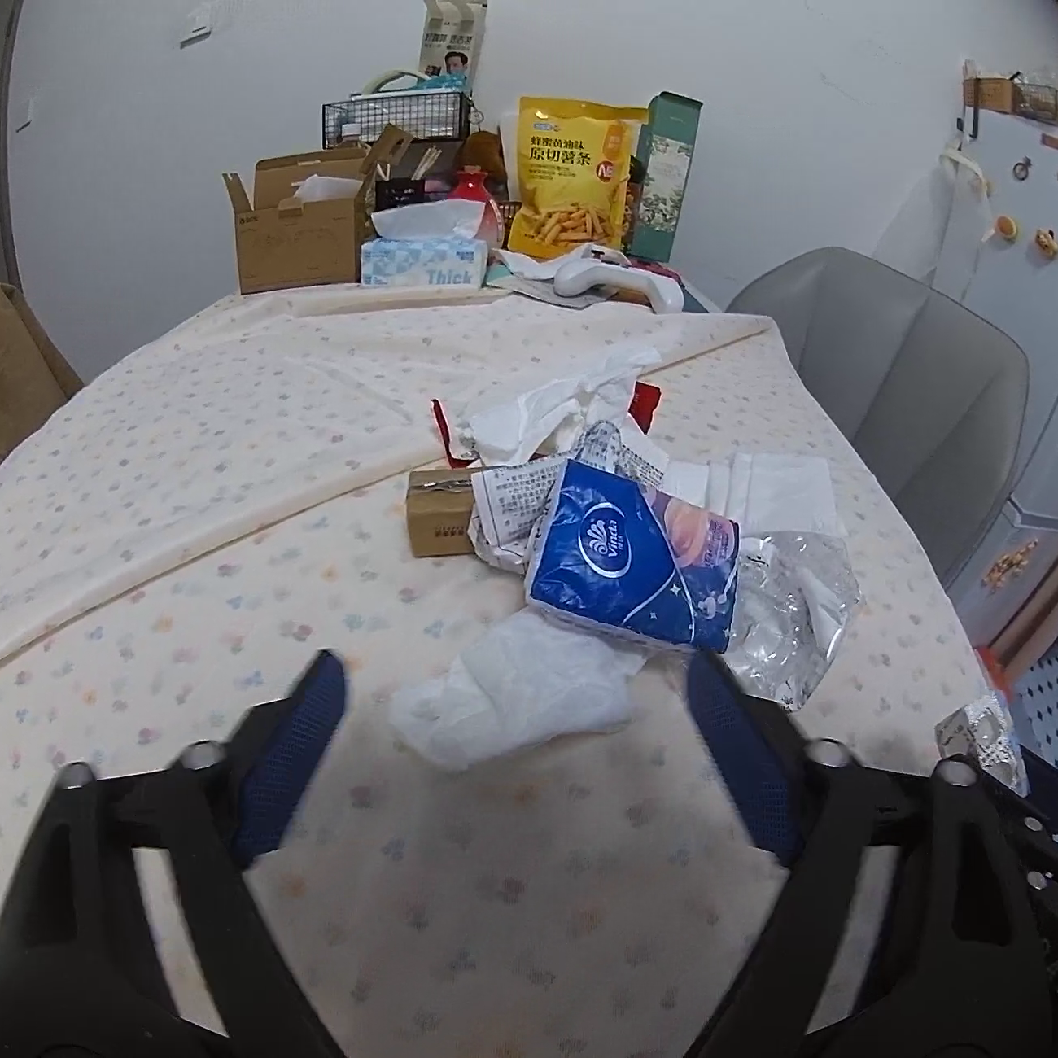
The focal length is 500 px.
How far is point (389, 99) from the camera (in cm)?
62.1
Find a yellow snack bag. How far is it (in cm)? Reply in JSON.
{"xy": [574, 145], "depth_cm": 62.6}
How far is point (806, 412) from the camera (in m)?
0.39
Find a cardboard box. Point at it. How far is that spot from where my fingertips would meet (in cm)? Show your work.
Where the fingertips would meet: at (512, 652), depth ≈ 13.1 cm
Cardboard box: at (439, 497), depth ≈ 21.4 cm
Ahead = object depth − fingertip depth = 21.4 − 13.1 = 8.3 cm
Right of the fingertips ≈ -3.1 cm
Down from the fingertips ≈ -4.5 cm
Straight-line distance = √(ahead² + right² + down²) = √(8.3² + (-3.1)² + (-4.5)²) = 9.9 cm
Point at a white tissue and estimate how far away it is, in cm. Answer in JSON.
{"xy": [534, 681], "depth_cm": 14.4}
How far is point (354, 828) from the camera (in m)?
0.13
